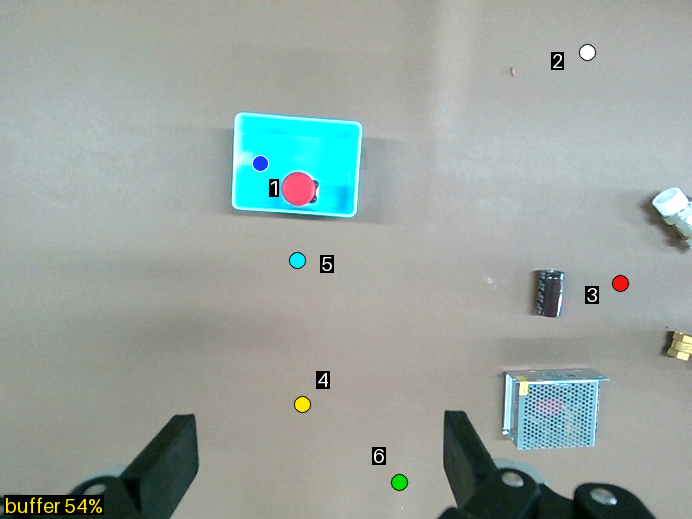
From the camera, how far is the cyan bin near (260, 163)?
21.5 in
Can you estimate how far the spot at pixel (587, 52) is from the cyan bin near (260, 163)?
17.7 in
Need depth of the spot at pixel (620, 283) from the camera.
23.0 in
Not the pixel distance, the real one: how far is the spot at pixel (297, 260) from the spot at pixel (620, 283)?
17.8 in
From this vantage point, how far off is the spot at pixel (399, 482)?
24.2 in
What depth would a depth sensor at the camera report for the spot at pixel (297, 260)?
22.3 in
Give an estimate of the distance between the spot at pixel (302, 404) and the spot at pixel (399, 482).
7.4 in
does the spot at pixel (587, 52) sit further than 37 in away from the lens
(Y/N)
N
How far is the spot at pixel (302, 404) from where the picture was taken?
23.4 in
